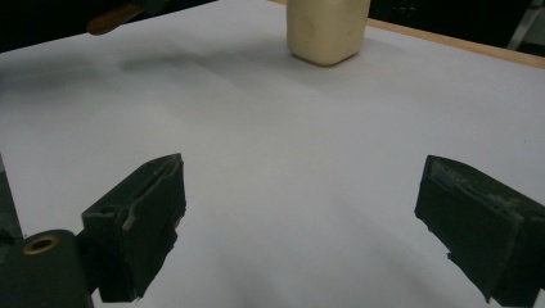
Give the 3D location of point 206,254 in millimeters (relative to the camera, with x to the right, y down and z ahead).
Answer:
(-40, 62, 171)

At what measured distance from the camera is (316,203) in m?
0.197

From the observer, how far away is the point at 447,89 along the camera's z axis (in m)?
0.303

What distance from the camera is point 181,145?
0.820 feet

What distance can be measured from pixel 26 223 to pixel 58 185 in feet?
0.116

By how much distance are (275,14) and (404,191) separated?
0.441 metres

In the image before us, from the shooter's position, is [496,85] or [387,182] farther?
[496,85]

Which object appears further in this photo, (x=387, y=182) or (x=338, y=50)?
(x=338, y=50)

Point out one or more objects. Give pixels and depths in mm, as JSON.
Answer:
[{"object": "cup", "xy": [328, 28], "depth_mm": 314}]

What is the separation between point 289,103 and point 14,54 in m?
0.452

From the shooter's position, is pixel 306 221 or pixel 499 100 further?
pixel 499 100

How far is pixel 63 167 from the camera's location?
9.24 inches

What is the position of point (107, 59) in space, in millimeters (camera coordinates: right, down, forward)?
(-236, -135, 399)

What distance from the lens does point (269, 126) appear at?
0.870 ft

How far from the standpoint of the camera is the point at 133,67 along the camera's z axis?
37.6 centimetres

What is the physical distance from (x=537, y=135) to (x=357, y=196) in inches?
7.07

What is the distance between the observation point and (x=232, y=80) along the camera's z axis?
0.338 metres

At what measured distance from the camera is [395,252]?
0.167m
